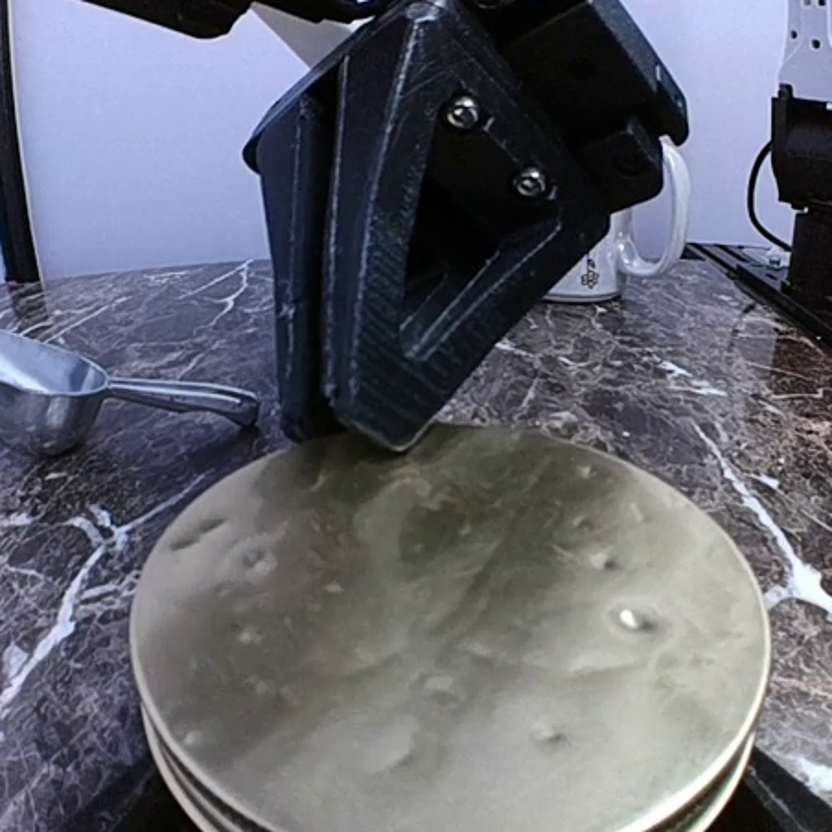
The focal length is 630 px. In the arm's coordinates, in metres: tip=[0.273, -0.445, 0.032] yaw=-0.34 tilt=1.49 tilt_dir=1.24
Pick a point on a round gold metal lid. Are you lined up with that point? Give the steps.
Round gold metal lid: at (479, 650)
Where the gripper would land if lowered vertically: (448, 768)
Gap right in the picture ≈ 0.004 m
Gap up in the picture ≈ -0.009 m (as if seen from straight overhead; perspective puts the point's pixel above the landing spot)
Picture right, in the arm's axes = (cos(yaw), sin(yaw)) = (cos(-0.34), sin(-0.34)) = (0.943, -0.333)
Picture up, in the arm's axes = (-sin(yaw), cos(yaw)) = (0.333, 0.943)
Move = gap right × picture right + gap up × picture up = 0.004 × (0.943, -0.333) + (-0.009) × (0.333, 0.943) = (0.001, -0.010) m
Goal = tip + move = (0.273, -0.445) + (0.001, -0.010) = (0.274, -0.455) m
Distance to move = √(0.001² + (-0.010)²) = 0.010 m
Lined up (within 0.02 m)? 0.010 < 0.02, so yes
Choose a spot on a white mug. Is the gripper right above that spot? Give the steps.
White mug: at (615, 264)
Where the gripper would land if lowered vertically: (448, 768)
Gap right in the picture ≈ 0.111 m
Gap up in the picture ≈ 0.332 m
Picture right, in the arm's axes = (cos(yaw), sin(yaw)) = (cos(-0.34), sin(-0.34)) = (0.943, -0.333)
Picture up, in the arm's axes = (-sin(yaw), cos(yaw)) = (0.333, 0.943)
Move = gap right × picture right + gap up × picture up = 0.111 × (0.943, -0.333) + 0.332 × (0.333, 0.943) = (0.215, 0.276) m
Goal = tip + move = (0.273, -0.445) + (0.215, 0.276) = (0.488, -0.169) m
Distance to move = √(0.215² + 0.276²) = 0.350 m
Lined up (within 0.02 m)? 0.350 ≥ 0.02, so no
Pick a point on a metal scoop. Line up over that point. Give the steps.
Metal scoop: at (34, 394)
Where the gripper would land if lowered vertically: (448, 768)
Gap right in the picture ≈ -0.153 m
Gap up in the picture ≈ 0.130 m
Picture right, in the arm's axes = (cos(yaw), sin(yaw)) = (cos(-0.34), sin(-0.34)) = (0.943, -0.333)
Picture up, in the arm's axes = (-sin(yaw), cos(yaw)) = (0.333, 0.943)
Move = gap right × picture right + gap up × picture up = -0.153 × (0.943, -0.333) + 0.130 × (0.333, 0.943) = (-0.101, 0.174) m
Goal = tip + move = (0.273, -0.445) + (-0.101, 0.174) = (0.172, -0.271) m
Distance to move = √((-0.101)² + 0.174²) = 0.201 m
Already lined up (within 0.02 m)? 0.201 ≥ 0.02, so no
